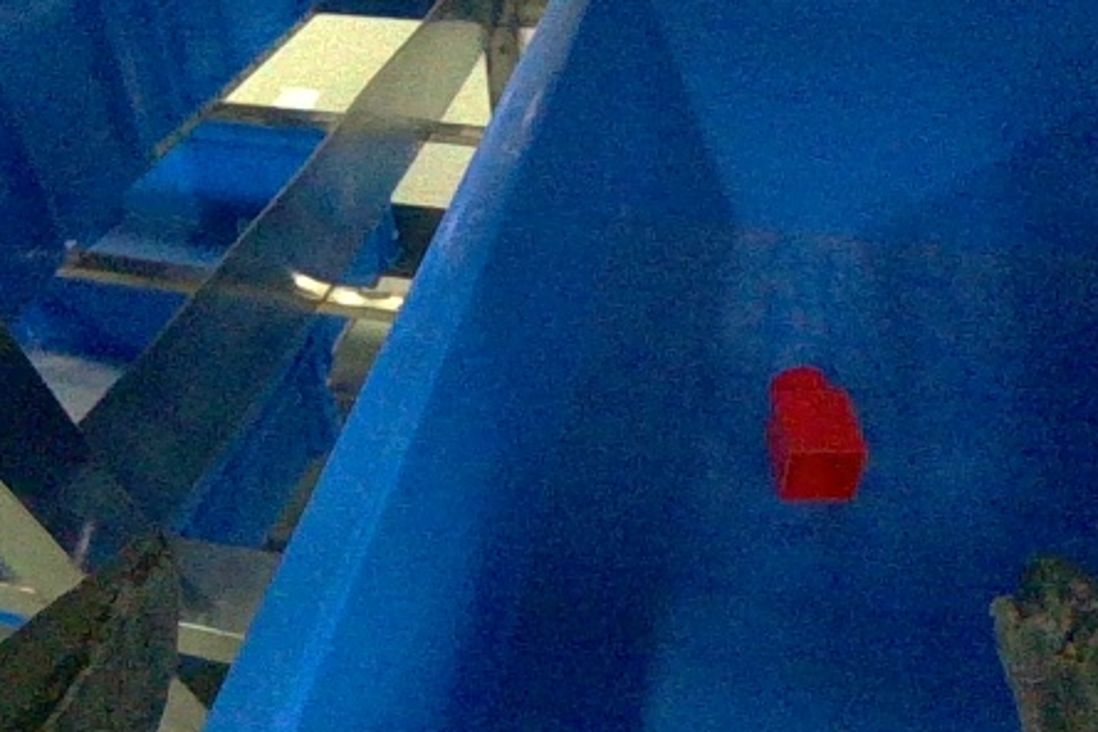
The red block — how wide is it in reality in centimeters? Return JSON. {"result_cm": 4}
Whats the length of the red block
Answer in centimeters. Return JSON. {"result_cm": 6}
